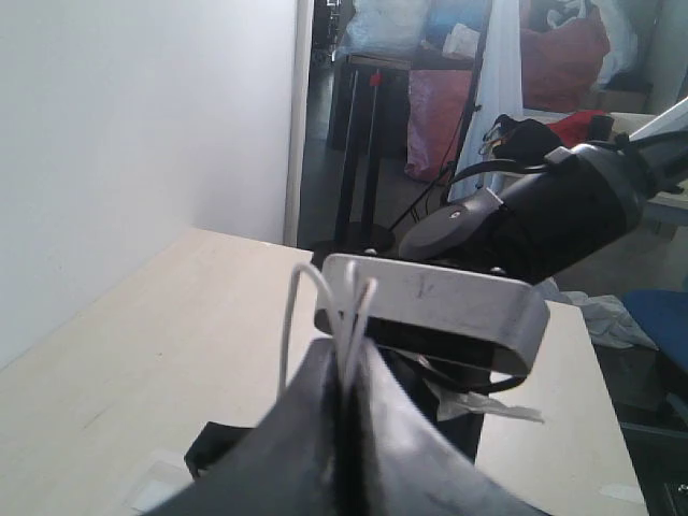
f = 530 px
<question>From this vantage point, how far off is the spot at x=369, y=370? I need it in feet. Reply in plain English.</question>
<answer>The camera sees the spot at x=369, y=370 at a depth of 0.3 ft.</answer>
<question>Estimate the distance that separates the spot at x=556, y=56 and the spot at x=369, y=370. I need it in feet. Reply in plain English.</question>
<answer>A string stretched from the spot at x=556, y=56 to the spot at x=369, y=370 would measure 12.1 ft.</answer>
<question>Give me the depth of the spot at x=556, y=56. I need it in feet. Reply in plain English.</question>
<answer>The scene depth at the spot at x=556, y=56 is 11.0 ft.</answer>
